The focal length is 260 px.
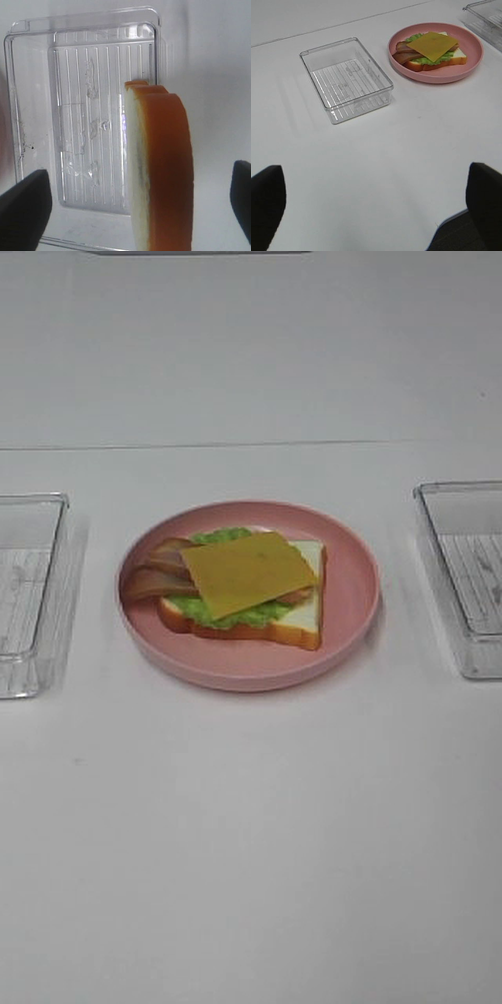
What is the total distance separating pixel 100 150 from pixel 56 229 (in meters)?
0.11

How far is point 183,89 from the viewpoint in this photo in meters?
0.23

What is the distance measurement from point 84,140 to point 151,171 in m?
0.17

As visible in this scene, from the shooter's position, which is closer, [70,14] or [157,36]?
[157,36]

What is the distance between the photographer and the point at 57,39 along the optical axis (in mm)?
262

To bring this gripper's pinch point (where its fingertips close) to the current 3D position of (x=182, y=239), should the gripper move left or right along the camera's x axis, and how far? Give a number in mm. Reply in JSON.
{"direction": "right", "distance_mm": 19}

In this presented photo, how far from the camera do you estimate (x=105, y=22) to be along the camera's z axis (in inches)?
9.57

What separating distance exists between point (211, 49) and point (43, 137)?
7.56 inches

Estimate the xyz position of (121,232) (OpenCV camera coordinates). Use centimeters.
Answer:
(-0.4, 10.9, 27.5)

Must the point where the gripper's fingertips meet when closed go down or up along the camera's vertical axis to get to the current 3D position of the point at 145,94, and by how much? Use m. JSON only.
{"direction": "up", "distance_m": 0.042}

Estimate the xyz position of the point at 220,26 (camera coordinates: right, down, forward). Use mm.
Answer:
(78, -82, 211)

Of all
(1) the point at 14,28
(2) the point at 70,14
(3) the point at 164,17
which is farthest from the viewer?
(1) the point at 14,28

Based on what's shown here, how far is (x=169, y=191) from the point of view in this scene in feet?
0.36

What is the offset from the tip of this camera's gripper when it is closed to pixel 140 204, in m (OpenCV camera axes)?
(0.003, 0.015, 0.019)

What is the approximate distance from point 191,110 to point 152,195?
0.13m

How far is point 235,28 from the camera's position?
20.7cm

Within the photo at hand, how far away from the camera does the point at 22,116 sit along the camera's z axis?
29.2cm

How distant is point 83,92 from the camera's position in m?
0.26

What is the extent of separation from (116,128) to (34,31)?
0.13 metres

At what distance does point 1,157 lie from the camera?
309 mm

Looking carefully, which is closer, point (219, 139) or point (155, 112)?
point (155, 112)

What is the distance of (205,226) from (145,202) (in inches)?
5.84

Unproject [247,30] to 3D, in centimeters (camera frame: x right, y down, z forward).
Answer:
(9.8, -7.6, 20.5)

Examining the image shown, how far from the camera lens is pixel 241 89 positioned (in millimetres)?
213

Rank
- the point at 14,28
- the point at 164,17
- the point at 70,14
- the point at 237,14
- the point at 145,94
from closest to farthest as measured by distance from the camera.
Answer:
the point at 145,94
the point at 237,14
the point at 164,17
the point at 70,14
the point at 14,28

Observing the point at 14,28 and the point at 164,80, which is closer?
the point at 164,80

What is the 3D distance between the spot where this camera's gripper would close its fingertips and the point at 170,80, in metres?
0.13
